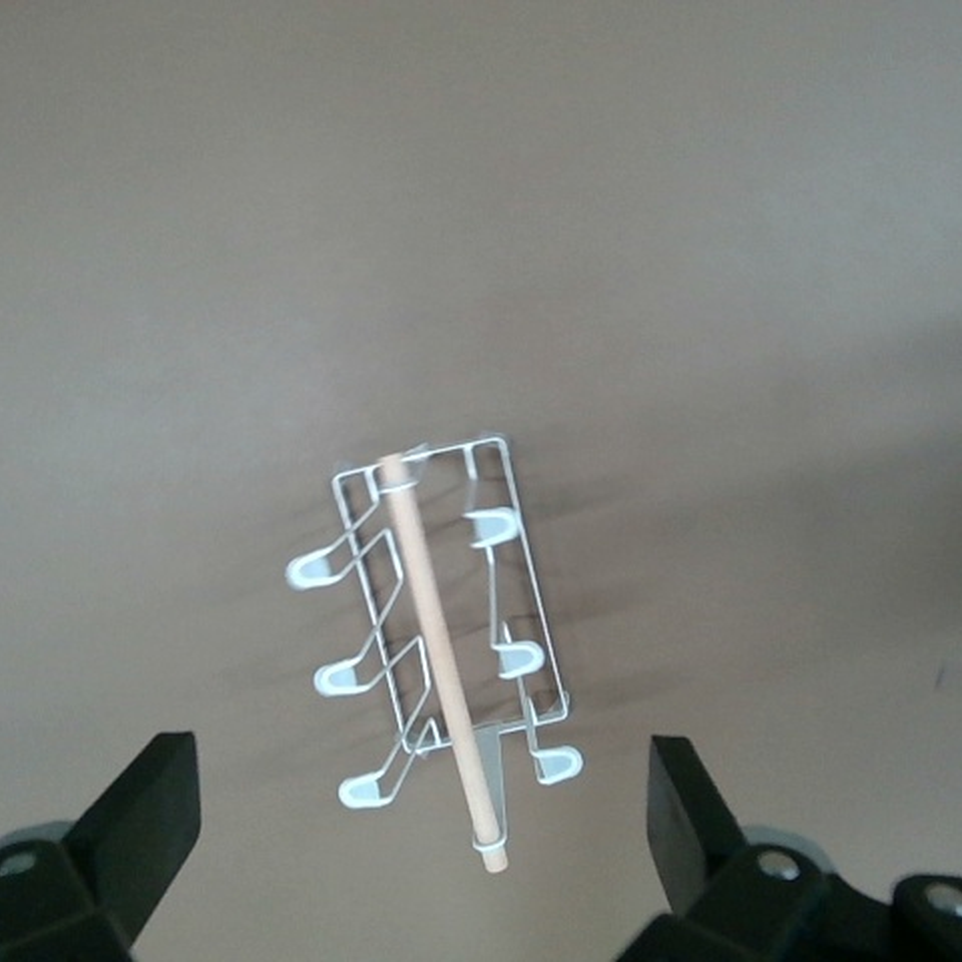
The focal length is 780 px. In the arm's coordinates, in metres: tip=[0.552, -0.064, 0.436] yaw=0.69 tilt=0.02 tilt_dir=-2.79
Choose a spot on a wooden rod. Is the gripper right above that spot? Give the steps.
Wooden rod: at (405, 512)
Going straight down, the gripper lands at: (468, 524)
Offset right in the image ~ -0.029 m
Offset up in the image ~ 0.031 m
Image right, in the arm's axes = (cos(yaw), sin(yaw)) = (cos(0.69), sin(0.69)) = (0.771, 0.637)
Image up, in the arm's axes = (-sin(yaw), cos(yaw)) = (-0.637, 0.771)
Move = offset right * image right + offset up * image up = -0.029 * (0.771, 0.637) + 0.031 * (-0.637, 0.771) = (-0.042, 0.005) m
Goal = tip + move = (0.552, -0.064) + (-0.042, 0.005) = (0.510, -0.059) m
Distance to move = sqrt((-0.042)**2 + 0.005**2) = 0.042 m
Lined up (within 0.02 m)? 0.042 >= 0.02, so no
